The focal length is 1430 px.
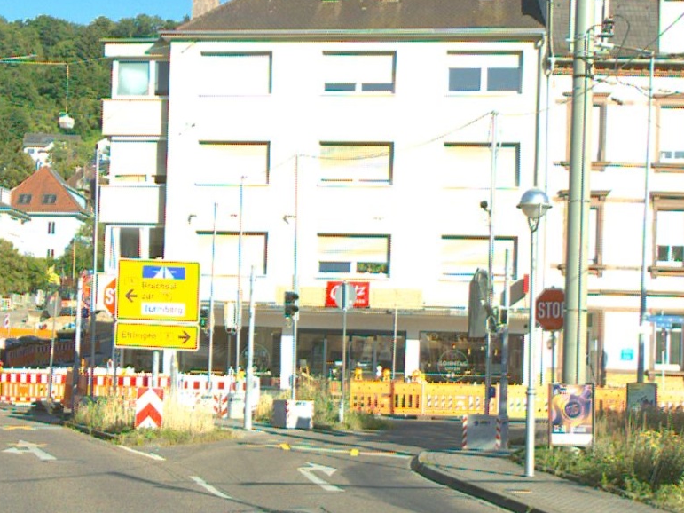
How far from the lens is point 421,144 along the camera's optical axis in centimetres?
4923

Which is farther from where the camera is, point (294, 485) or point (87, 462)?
point (87, 462)

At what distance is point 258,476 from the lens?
64.5 ft

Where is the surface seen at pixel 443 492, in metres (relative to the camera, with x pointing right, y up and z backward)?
(1.27, -2.82, -18.03)

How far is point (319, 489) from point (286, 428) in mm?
14131

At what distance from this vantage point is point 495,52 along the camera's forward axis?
49.5m

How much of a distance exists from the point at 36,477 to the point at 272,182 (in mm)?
31528

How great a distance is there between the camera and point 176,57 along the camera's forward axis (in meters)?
50.1

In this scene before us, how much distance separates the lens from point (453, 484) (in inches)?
762

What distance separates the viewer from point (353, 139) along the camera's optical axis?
162 ft

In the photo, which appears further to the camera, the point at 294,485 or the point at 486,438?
the point at 486,438

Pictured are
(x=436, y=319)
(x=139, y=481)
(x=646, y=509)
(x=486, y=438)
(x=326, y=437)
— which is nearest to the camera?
(x=646, y=509)

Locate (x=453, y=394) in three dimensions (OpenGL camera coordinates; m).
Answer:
(3.28, -3.87, -42.52)

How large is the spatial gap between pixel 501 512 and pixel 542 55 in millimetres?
35071

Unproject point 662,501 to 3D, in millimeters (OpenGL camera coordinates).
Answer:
(3483, -2560, -15879)

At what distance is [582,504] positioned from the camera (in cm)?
1563

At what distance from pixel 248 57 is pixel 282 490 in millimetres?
33959

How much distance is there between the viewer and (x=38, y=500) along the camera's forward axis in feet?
51.2

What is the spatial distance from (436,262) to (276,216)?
18.5 feet

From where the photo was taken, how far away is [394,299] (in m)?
47.5

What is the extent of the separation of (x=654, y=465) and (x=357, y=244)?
31.7 metres

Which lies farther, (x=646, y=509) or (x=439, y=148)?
(x=439, y=148)

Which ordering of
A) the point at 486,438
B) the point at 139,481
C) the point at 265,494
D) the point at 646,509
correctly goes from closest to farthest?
1. the point at 646,509
2. the point at 265,494
3. the point at 139,481
4. the point at 486,438
